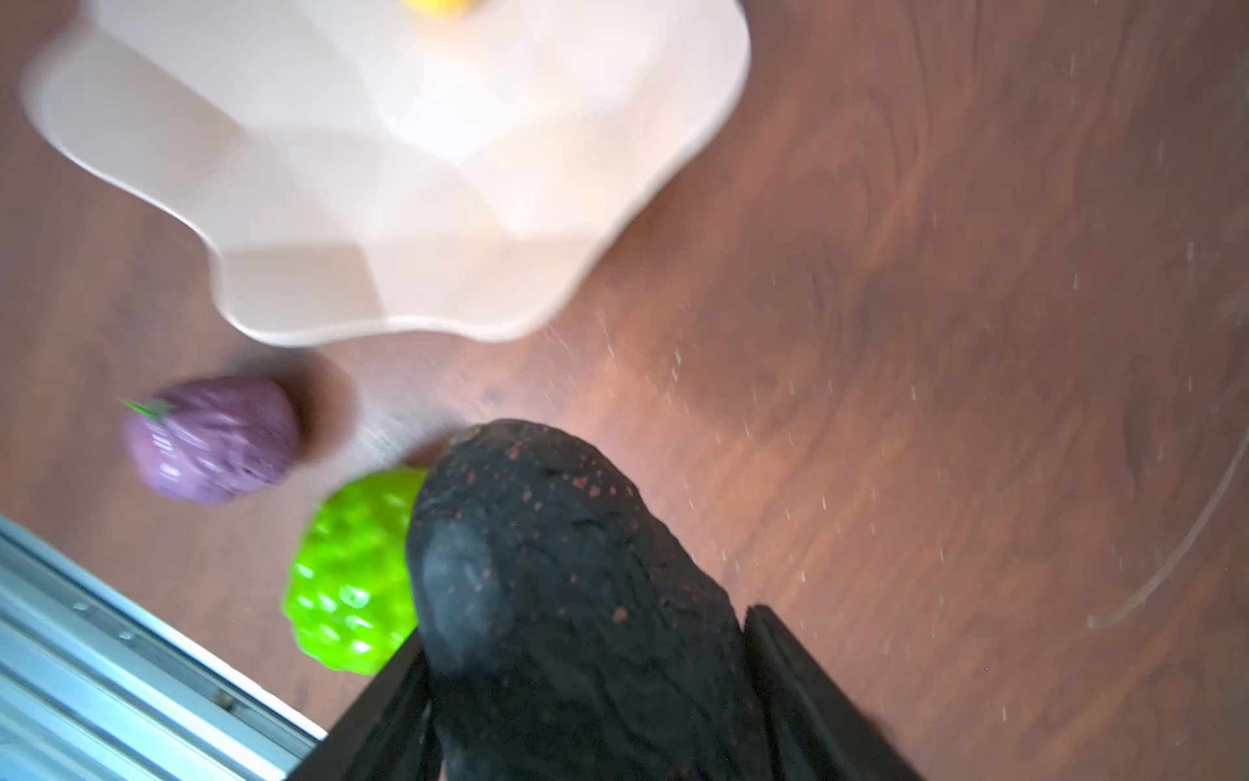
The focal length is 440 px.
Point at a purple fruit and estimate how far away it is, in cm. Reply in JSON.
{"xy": [210, 446], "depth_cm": 18.8}
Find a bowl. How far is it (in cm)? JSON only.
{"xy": [440, 202], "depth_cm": 20.2}
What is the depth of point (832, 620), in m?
0.223
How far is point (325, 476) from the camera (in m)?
0.235
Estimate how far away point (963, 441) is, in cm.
21.0
